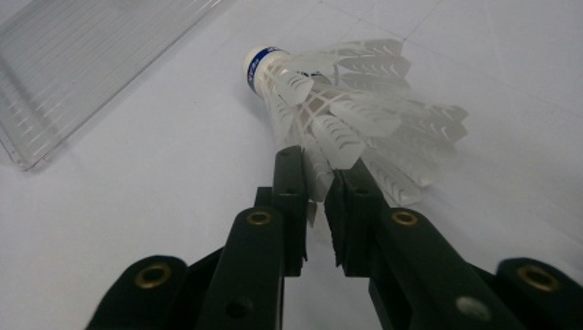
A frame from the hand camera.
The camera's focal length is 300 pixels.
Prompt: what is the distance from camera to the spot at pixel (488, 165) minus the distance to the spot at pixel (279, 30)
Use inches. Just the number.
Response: -2

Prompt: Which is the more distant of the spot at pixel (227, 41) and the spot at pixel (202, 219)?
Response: spot at pixel (227, 41)

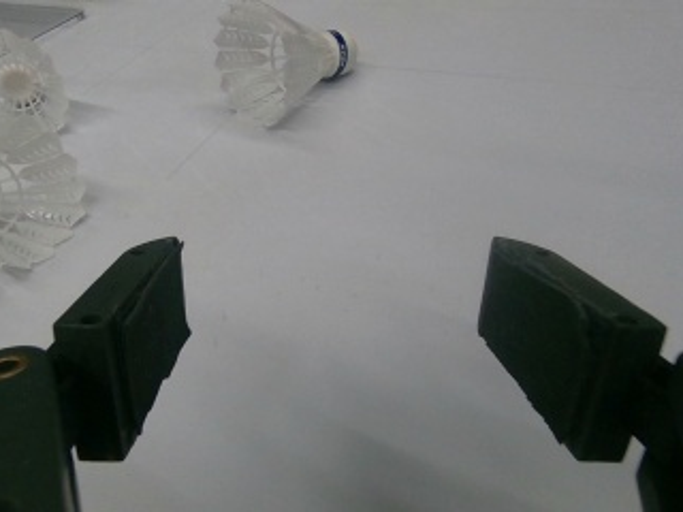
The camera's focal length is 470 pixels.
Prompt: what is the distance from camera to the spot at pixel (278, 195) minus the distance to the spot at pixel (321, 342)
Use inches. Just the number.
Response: 2

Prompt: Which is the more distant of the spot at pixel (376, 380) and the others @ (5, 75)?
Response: others @ (5, 75)

